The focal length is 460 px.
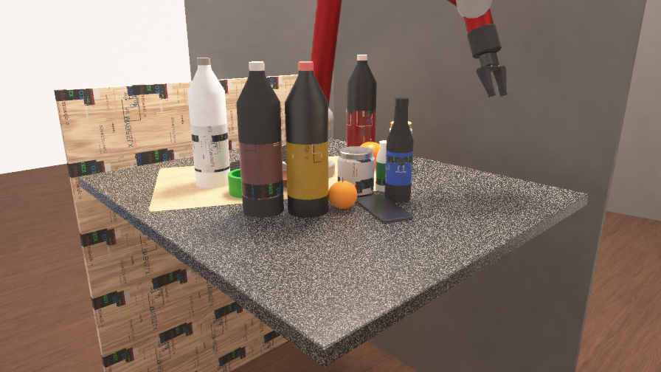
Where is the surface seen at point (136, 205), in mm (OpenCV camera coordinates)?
(-435, 44, 1031)

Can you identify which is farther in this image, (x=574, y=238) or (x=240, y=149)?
(x=574, y=238)

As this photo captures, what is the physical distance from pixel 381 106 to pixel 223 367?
116.3 centimetres

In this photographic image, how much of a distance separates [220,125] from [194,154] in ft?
0.327

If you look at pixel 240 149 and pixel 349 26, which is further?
pixel 349 26

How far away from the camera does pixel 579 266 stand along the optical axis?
1.262 metres

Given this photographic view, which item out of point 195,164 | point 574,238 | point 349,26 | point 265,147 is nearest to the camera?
point 265,147

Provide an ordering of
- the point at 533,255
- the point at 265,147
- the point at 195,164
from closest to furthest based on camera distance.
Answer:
the point at 265,147, the point at 195,164, the point at 533,255

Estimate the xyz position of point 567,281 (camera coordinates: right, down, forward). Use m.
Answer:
(0.666, 0.268, 1.295)

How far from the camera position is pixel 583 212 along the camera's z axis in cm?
122.4

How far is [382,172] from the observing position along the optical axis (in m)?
1.108

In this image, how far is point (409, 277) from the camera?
2.355ft

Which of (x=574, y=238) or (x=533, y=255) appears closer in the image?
(x=574, y=238)

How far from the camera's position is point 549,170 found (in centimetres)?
126.7

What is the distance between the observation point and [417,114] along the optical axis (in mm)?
1554

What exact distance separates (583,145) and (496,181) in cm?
24.2

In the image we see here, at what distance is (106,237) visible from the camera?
4.486 ft

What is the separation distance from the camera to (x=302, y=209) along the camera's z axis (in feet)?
3.131

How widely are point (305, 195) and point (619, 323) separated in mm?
1905

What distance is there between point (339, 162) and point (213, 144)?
0.311 metres

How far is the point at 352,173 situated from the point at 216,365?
110.8 cm

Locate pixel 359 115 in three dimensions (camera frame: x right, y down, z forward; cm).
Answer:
(8.5, -20.5, 134.0)

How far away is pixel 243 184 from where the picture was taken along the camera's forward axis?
0.957 metres
